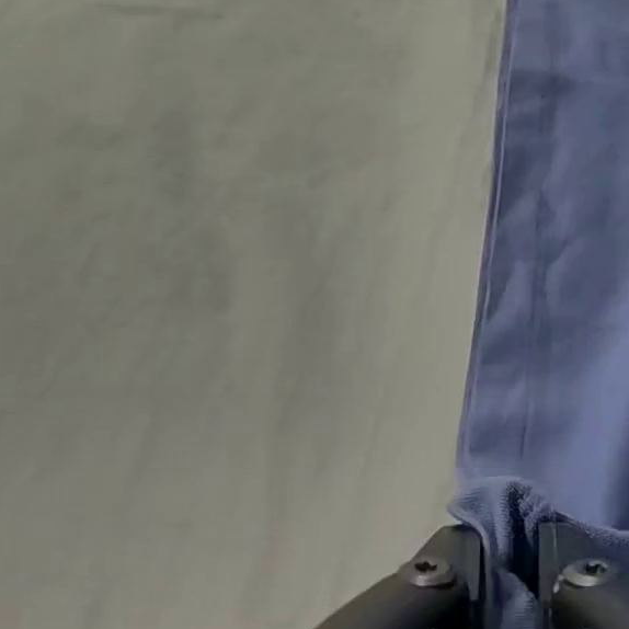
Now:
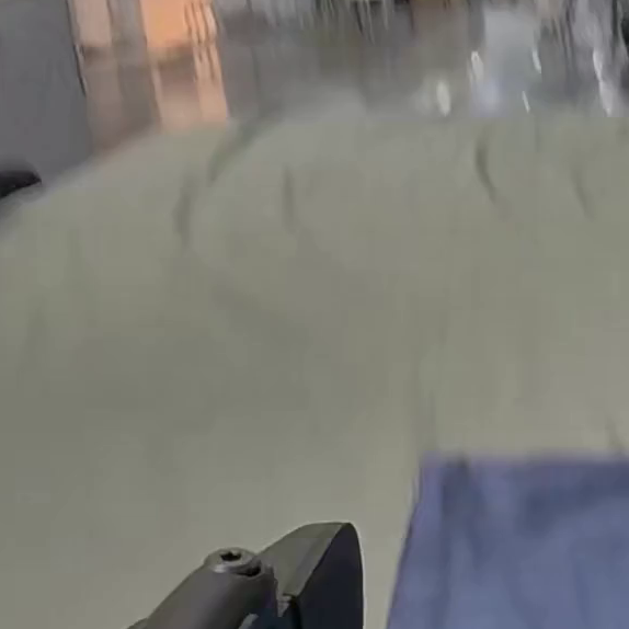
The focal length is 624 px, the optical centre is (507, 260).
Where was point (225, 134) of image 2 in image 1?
out of view
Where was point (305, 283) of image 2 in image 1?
out of view
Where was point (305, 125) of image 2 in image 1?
out of view
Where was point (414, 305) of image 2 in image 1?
out of view
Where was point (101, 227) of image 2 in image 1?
out of view
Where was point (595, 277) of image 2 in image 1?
out of view
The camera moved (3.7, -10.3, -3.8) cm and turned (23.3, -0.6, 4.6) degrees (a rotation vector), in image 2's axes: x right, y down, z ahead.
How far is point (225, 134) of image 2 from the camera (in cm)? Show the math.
Same point in image 1: out of view, so can't triangulate
Estimated depth: about 99.3 cm
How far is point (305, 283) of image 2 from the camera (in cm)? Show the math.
Same point in image 1: out of view, so can't triangulate
Estimated depth: about 54.4 cm
